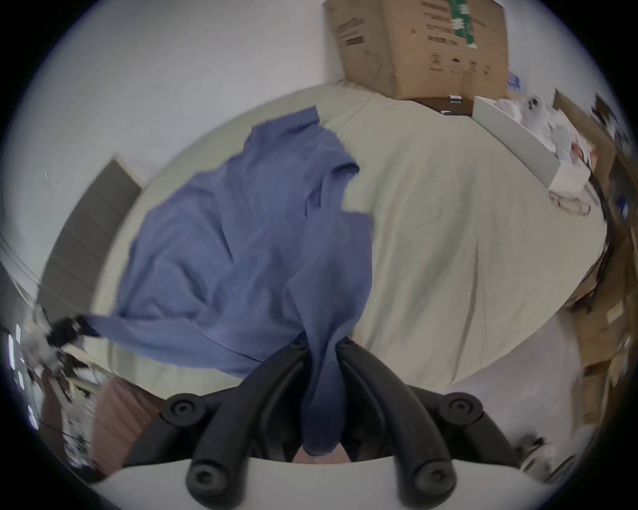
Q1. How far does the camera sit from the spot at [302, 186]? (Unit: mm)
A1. approx. 242 millimeters

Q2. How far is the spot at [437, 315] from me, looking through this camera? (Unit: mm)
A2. approx. 137 millimeters

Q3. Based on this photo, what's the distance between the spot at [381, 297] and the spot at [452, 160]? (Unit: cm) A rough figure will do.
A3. approx. 25 centimeters

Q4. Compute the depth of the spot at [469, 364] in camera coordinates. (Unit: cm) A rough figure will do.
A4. approx. 11 centimeters

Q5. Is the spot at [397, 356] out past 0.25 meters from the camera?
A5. no

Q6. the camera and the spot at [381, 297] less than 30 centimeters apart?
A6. yes

